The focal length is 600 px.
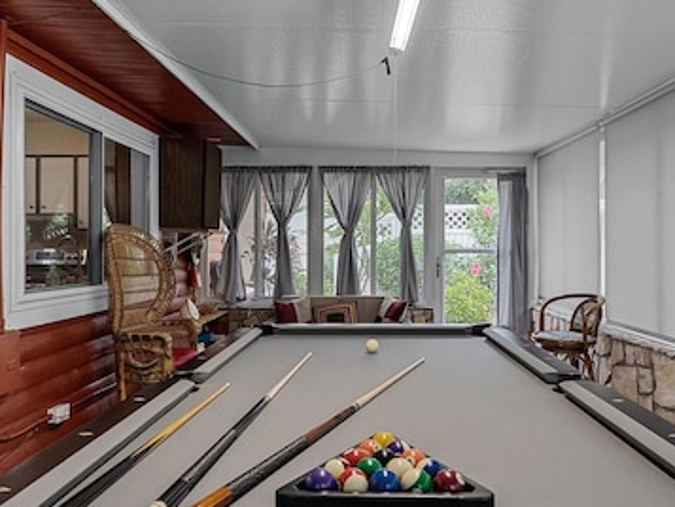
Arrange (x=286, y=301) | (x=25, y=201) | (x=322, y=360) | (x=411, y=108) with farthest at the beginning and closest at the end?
(x=286, y=301) → (x=411, y=108) → (x=25, y=201) → (x=322, y=360)

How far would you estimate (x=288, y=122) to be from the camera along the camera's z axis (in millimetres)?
5568

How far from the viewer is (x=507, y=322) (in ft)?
24.1

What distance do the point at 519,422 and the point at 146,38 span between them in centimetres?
276

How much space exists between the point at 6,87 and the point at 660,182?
4.31 meters

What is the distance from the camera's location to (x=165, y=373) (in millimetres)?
3820

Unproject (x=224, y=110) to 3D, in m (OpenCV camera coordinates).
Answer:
(-0.93, -1.18, 5.04)

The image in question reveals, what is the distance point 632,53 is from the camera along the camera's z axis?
355 centimetres

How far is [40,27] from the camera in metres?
3.03

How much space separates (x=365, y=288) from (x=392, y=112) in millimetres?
2637

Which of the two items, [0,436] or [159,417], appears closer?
[159,417]

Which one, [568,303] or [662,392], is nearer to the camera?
[662,392]

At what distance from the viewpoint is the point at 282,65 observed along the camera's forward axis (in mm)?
3766

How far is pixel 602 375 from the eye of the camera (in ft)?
17.7

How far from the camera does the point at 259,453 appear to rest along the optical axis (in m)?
1.49

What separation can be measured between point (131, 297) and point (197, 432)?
270 centimetres

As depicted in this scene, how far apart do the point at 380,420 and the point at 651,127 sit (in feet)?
12.8

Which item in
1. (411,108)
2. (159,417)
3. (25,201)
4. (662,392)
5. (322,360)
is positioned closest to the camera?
(159,417)

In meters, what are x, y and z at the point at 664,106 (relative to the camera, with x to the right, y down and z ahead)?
(2.42, -1.08, 4.36)

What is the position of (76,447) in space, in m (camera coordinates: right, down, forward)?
(-0.60, 0.45, 1.42)

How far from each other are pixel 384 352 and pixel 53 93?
93.8 inches

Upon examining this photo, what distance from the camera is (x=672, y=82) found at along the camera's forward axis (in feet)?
13.5

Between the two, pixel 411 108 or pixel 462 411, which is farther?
pixel 411 108
